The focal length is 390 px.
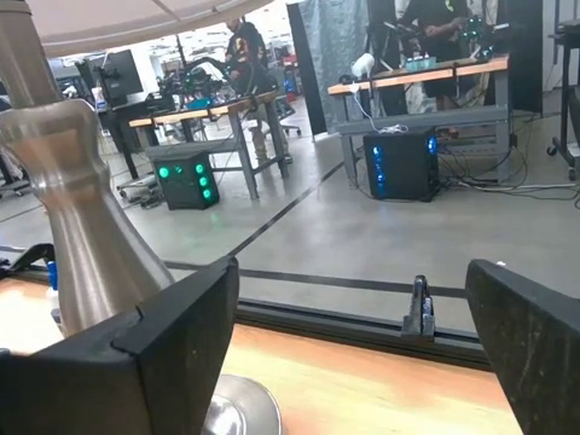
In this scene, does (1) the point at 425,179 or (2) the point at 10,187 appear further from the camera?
(2) the point at 10,187

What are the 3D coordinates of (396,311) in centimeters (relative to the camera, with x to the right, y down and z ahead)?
(39.1, 34.1, 139.9)

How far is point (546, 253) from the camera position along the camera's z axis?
1508mm

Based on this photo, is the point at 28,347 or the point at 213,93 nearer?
the point at 28,347

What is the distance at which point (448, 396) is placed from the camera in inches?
11.22

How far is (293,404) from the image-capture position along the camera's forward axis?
314mm

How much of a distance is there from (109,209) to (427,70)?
213.8 cm

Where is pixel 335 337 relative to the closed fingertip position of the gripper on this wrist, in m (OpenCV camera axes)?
(0.027, 0.101, 0.281)

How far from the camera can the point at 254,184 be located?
3.006m

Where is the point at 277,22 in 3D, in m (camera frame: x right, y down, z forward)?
(-0.118, -1.896, 3.817)

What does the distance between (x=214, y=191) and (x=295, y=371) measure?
9.166ft

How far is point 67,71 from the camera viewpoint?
305.7 cm

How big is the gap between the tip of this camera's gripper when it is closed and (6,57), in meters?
0.171

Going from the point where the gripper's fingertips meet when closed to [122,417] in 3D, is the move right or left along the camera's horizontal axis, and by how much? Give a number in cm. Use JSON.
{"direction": "left", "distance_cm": 4.3}

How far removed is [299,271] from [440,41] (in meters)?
1.635

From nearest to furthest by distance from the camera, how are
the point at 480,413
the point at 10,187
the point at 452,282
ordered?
the point at 480,413 < the point at 452,282 < the point at 10,187

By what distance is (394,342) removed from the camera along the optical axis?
1.162ft

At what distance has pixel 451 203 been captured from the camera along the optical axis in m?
2.160

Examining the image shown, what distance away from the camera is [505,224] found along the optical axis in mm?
1800

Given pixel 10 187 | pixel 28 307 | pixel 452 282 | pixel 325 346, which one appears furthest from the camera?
pixel 10 187

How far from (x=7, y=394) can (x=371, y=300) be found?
4.946ft

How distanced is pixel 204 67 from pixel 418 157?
1.896 metres

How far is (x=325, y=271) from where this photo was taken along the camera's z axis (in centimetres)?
175.0

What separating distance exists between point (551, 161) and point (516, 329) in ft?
9.491

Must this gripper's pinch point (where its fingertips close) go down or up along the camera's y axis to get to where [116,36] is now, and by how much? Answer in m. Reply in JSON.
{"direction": "up", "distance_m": 0.150}

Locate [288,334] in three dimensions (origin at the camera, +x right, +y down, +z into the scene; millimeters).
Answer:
(-1, 120, 404)
